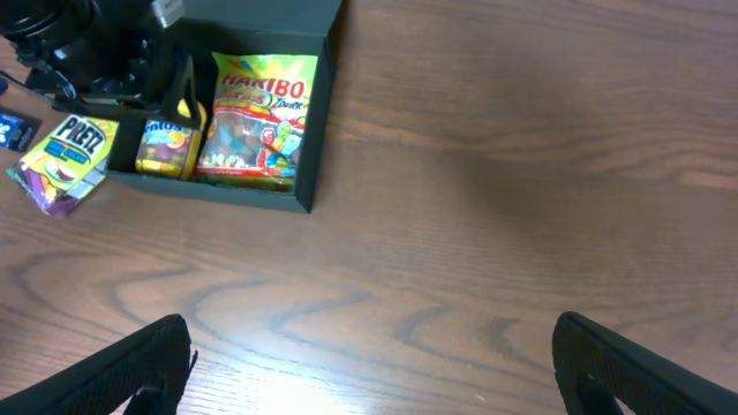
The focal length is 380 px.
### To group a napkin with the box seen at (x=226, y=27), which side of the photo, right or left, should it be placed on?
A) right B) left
B) left

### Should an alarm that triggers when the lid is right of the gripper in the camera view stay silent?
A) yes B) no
A) yes

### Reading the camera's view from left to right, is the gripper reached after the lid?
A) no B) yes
B) yes

